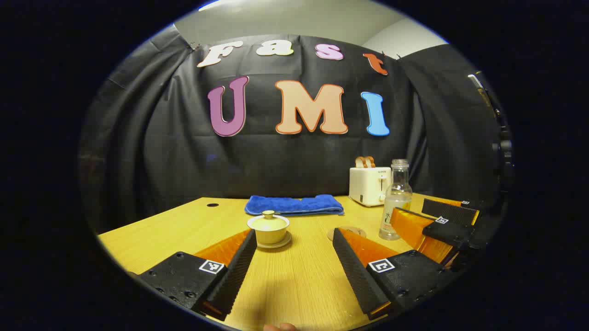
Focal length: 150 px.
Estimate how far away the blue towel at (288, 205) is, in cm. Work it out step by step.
Physical size: about 33.7 cm
Endpoints: (245, 206), (341, 204)
Size in pixels = sqrt((341 - 245)^2 + (206 - 204)^2) = 96 px
Depth = focal length * physical size / size in pixels = 150 * 33.7 / 96 = 52.7 cm
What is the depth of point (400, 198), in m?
0.24
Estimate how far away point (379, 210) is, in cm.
45.9
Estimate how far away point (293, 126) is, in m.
0.63
